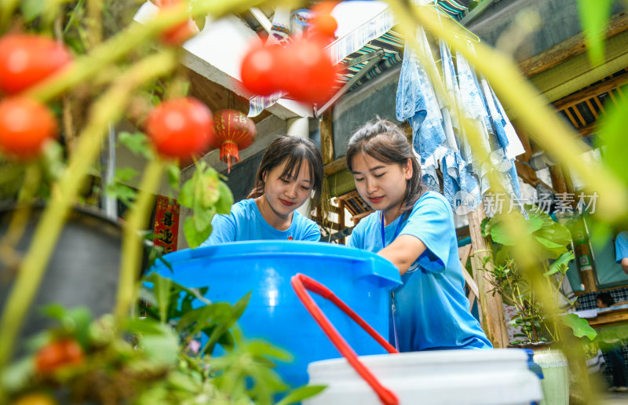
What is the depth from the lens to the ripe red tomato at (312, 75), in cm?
22.8
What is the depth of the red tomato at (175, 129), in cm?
22.8
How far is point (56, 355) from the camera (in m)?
0.222
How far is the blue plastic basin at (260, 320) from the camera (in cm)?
61.4
